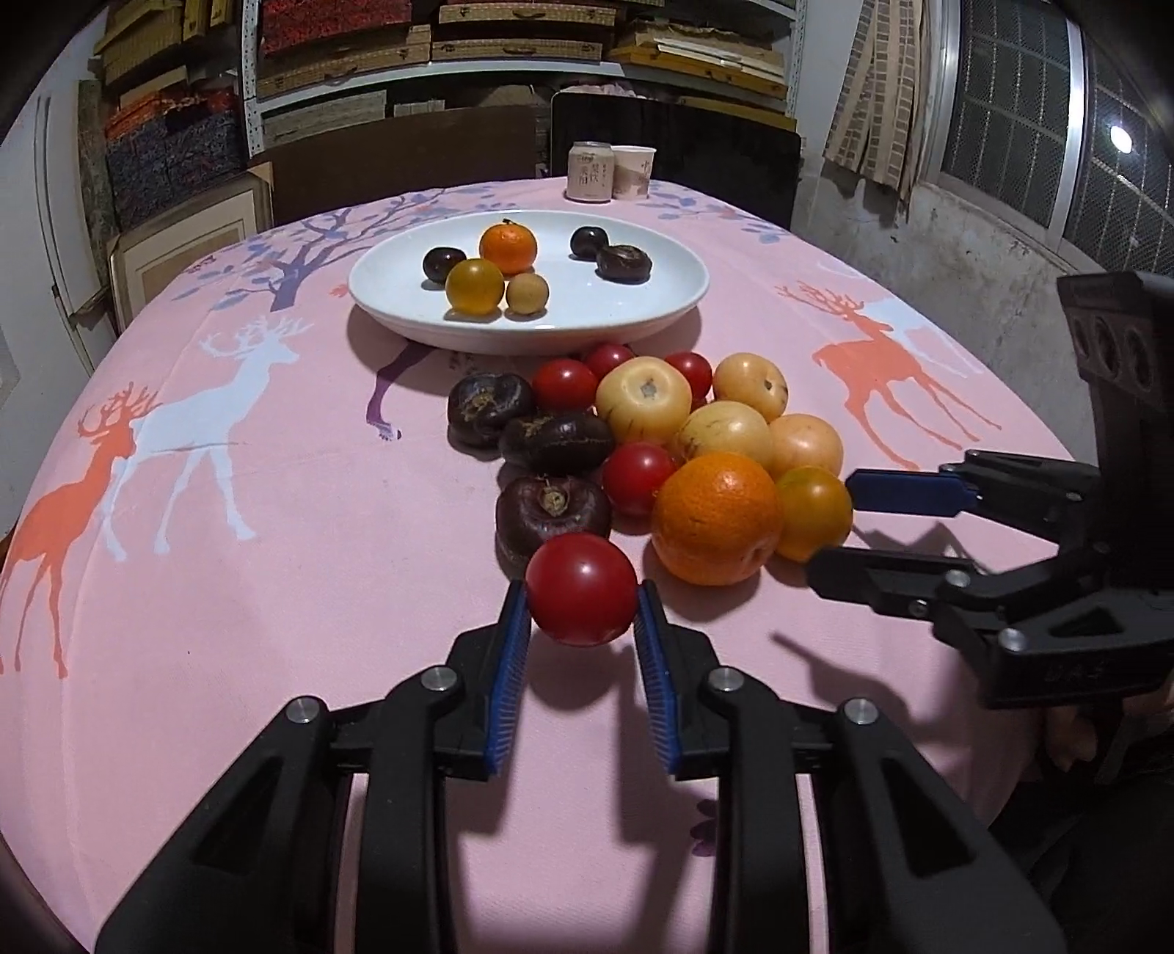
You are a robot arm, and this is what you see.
Query: To move the view from the orange located at (715, 514) over to the dark fruit located at (483, 402), should the camera pan right or left?
Result: left
Query: Hauling the dark fruit located at (483, 402) over to the orange located at (715, 514), which side of the dark fruit located at (483, 402) is the trailing side, right or left?
Result: left
Query: A laser rangefinder at the camera fires one pulse that strikes both the orange located at (715, 514) and the dark fruit located at (483, 402). Does the reflection off the orange located at (715, 514) come back later?
Result: no
Query: Scanning the photo bottom row first and moving up, which gets encountered later, the paper cup or the orange located at (715, 514)?
Result: the paper cup
